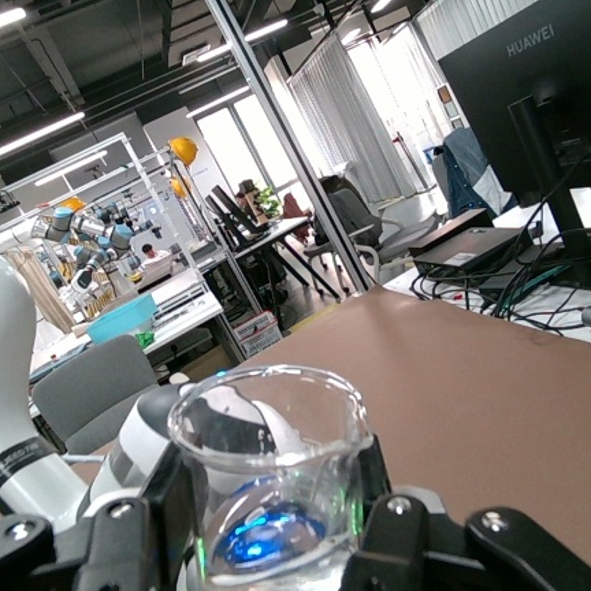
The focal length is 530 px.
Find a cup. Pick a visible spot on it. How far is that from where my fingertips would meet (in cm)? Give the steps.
Where the fingertips would meet: pixel (276, 457), depth ~ 16.4 cm
Cup: pixel (270, 439), depth ~ 16.5 cm
Forward = object depth - fingertip depth = 16.5 - 16.4 = 0.1 cm
Right of the fingertips ~ -0.2 cm
Down from the fingertips ~ -0.5 cm
Straight-line distance = sqrt(forward**2 + right**2 + down**2) = sqrt(0.1**2 + (-0.2)**2 + (-0.5)**2) = 0.5 cm
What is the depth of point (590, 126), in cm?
83.3
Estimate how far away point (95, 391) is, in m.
2.076
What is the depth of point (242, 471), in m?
0.129
